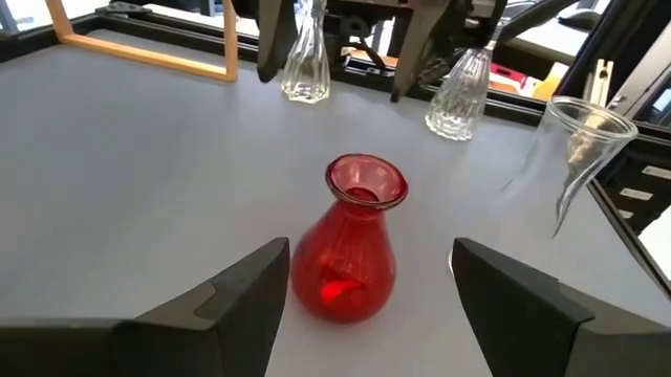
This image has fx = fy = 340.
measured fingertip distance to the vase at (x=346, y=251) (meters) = 0.07
